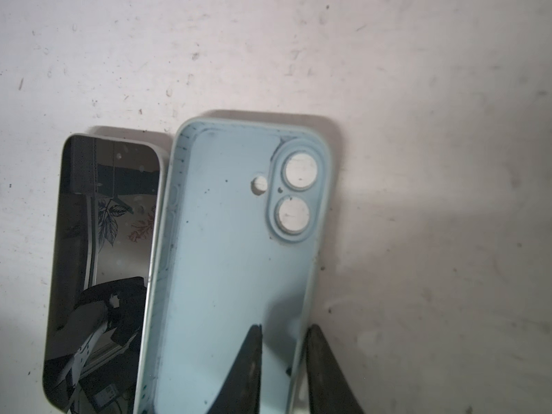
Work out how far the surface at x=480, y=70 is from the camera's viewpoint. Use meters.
0.078 meters.
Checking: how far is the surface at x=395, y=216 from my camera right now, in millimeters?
87 millimeters.
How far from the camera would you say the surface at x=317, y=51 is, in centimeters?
9.6 centimeters.
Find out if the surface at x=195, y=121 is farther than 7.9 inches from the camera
No.
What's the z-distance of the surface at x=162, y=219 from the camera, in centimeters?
11.3 centimeters.
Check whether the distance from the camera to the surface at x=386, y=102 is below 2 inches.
No.
